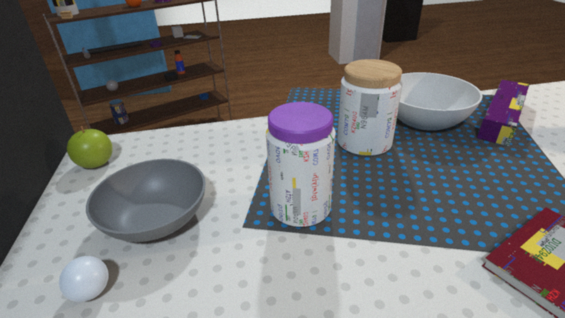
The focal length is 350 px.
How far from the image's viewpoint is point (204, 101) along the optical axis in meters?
2.100

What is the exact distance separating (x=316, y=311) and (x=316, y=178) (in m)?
0.132

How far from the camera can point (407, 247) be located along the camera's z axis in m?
0.393

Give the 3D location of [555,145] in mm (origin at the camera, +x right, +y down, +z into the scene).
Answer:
(430, -21, 550)

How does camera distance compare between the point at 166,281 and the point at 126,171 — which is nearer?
the point at 166,281

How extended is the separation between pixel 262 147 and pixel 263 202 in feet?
0.439

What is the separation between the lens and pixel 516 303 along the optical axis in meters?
0.333

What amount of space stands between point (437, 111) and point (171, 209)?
41.0 centimetres

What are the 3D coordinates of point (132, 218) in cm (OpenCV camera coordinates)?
(-18.8, 7.5, 43.9)

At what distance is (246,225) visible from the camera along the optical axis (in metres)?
0.427

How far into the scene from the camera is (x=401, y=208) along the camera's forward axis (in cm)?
44.3

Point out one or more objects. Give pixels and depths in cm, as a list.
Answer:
- bowl (146,199): 46.7 cm
- jar (300,162): 36.1 cm
- ball (83,279): 32.8 cm

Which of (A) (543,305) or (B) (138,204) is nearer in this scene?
(A) (543,305)

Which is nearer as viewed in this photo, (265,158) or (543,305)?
(543,305)

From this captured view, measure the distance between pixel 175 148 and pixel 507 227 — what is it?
48.2 centimetres

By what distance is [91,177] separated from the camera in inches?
20.47

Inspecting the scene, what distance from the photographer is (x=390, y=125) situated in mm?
513

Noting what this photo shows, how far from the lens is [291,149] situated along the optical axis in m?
0.355
